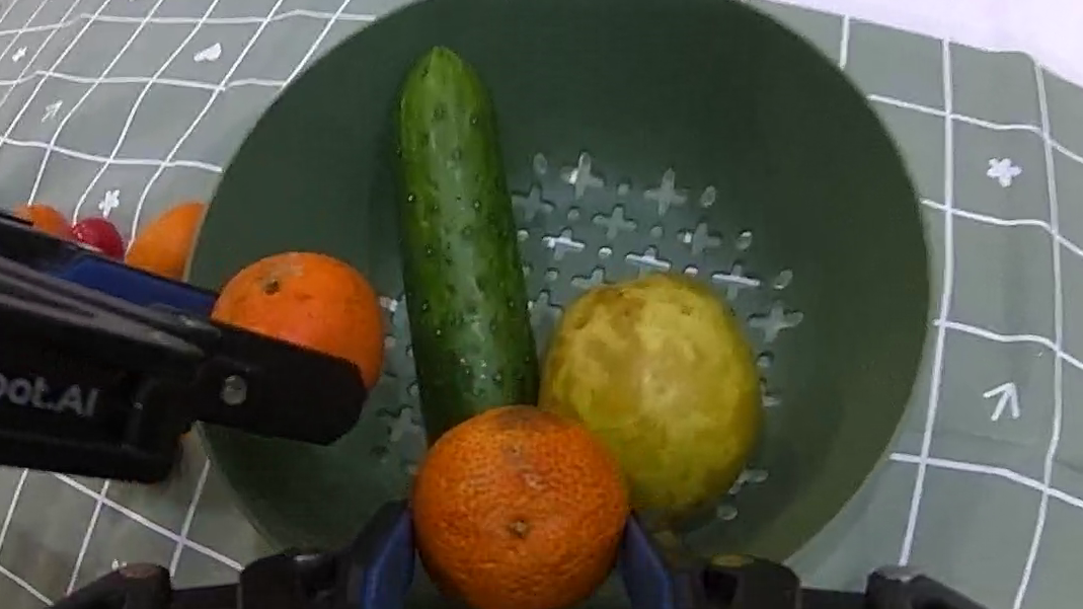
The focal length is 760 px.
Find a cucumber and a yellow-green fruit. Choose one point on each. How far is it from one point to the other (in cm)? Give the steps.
Cucumber: at (461, 258), depth ≈ 21.7 cm
Yellow-green fruit: at (652, 363), depth ≈ 18.5 cm
Offset across the image ≈ 5.8 cm
Depth offset = 21.7 − 18.5 = 3.2 cm
Straight-line distance = √(offset across the image² + depth offset²) = √(5.8² + 3.2²) = 6.6 cm
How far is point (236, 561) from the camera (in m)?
0.242
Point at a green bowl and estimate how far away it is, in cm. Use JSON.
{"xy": [675, 130], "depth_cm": 25.0}
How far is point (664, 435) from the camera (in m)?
0.183
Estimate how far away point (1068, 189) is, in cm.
24.4
